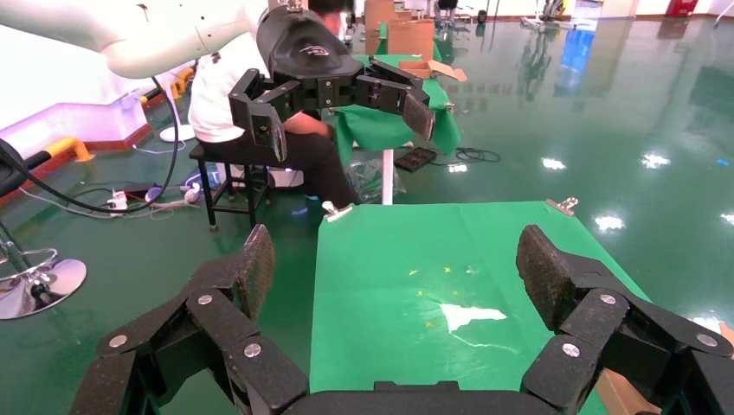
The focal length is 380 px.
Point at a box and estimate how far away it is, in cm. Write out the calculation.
Location: (408, 34)
Endpoints: (388, 40), (433, 40)
Size in pixels = 433 - 388 = 45 px
Actual size: about 40.6 cm
Distance = focal length * actual size / size in pixels = 380 * 40.6 / 45 = 342.8 cm
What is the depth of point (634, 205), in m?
2.042
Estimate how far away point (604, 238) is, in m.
1.825
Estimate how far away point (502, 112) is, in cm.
318.0
